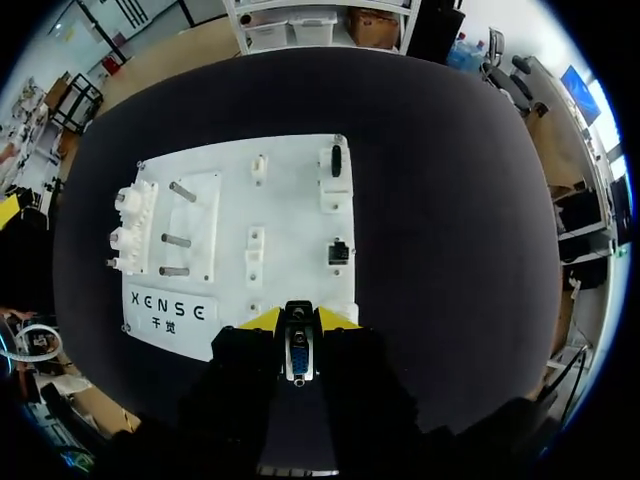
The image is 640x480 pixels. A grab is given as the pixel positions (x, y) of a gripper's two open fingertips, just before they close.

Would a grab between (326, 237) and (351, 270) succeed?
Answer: Yes

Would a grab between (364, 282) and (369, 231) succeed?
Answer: No

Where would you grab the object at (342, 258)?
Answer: [[316, 254], [357, 254]]

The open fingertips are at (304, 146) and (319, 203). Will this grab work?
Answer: No

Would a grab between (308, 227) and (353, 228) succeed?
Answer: No

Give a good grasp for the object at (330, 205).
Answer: [[313, 176], [354, 180]]

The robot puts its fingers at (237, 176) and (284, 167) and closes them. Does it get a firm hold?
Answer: Yes

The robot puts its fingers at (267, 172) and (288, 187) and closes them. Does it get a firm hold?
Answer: No

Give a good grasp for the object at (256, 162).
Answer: [[245, 174], [275, 171]]

